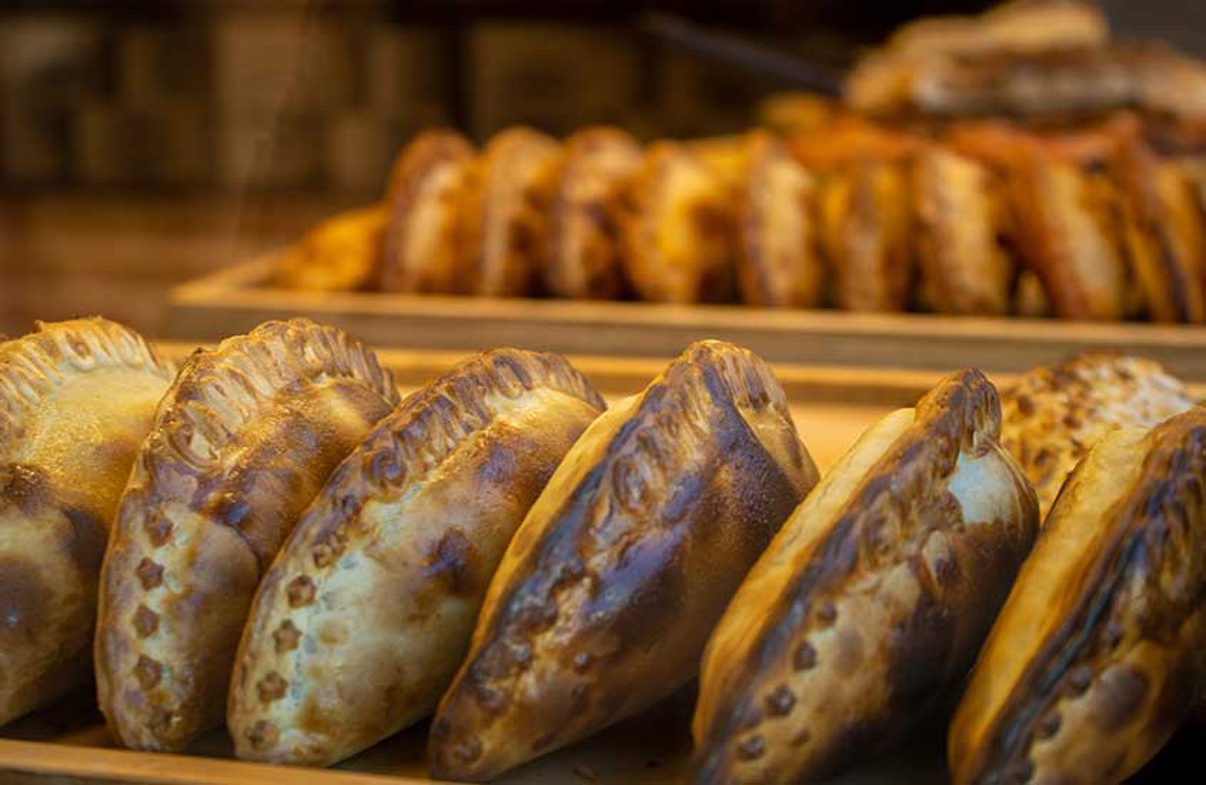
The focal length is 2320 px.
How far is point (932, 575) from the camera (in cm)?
60.2
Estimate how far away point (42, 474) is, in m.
0.668
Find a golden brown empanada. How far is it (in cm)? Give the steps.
Pixel: (220, 515)
Opposite edges: (113, 734), (310, 323)
Span in the image = √((310 − 113)² + (734 − 323)²) = 456 px
True span ≈ 12.5 cm
Distance from the camera = focal length × true span ÷ span in the image = 2320 × 12.5 ÷ 456 = 63.6 cm
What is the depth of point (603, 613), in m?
0.607
